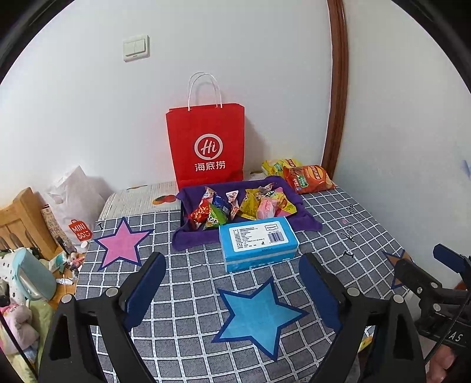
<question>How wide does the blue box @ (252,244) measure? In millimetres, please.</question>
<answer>It measures about 97 mm.</answer>
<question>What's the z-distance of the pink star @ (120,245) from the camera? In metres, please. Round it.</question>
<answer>Estimated at 0.40 m.</answer>
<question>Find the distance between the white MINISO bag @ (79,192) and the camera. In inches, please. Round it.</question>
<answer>Roughly 18 in from the viewpoint.</answer>
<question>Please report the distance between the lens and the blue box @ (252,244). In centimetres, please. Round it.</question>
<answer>The camera is 35 cm from the blue box @ (252,244).</answer>
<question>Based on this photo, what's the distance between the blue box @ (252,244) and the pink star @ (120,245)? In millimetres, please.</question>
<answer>approx 339 mm</answer>
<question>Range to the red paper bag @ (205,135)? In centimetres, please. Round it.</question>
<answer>I'd say 49 cm.</answer>
